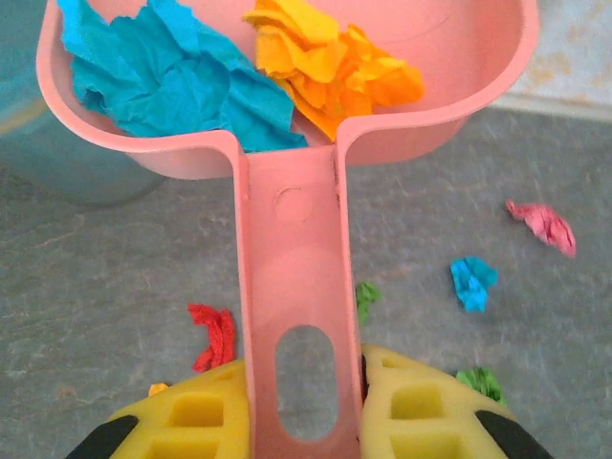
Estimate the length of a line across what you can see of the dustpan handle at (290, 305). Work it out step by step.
Real size ≈ 2.4 cm
Edges: (242, 309), (353, 301)
Apparent size = √((353 - 242)² + (309 - 301)²) = 111 px
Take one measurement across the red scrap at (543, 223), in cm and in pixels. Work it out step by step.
Real size ≈ 3.3 cm
Edges: (535, 234), (554, 211)
Apparent size = √((554 - 535)² + (234 - 211)²) = 30 px
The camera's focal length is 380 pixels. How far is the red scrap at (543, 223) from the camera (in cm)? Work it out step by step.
Depth = focal length × real size / apparent size = 380 × 3.3 / 30 = 41.8 cm
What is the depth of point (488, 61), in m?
0.106
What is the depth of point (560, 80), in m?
0.493
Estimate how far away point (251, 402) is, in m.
0.070
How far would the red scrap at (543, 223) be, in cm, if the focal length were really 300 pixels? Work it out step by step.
Depth = focal length × real size / apparent size = 300 × 3.3 / 30 = 33.0 cm
